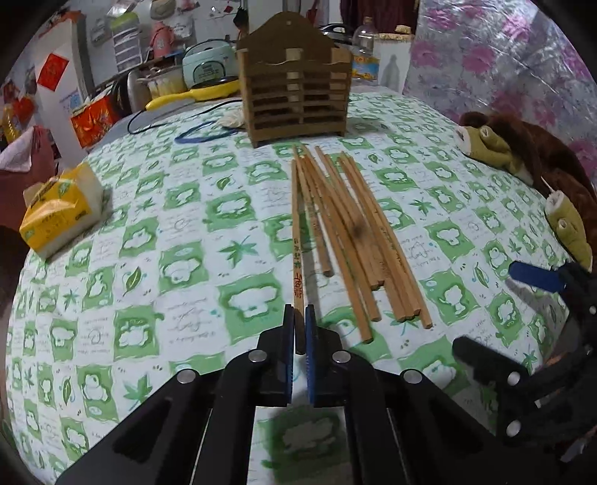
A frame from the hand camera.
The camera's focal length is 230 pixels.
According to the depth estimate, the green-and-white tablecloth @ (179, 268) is 163 millimetres from the camera.
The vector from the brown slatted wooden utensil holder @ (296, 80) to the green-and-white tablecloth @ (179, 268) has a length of 255 millimetres.
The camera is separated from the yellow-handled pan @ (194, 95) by 471 millimetres.
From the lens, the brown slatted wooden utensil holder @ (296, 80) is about 228 millimetres away.
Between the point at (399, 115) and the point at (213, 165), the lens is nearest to the point at (213, 165).
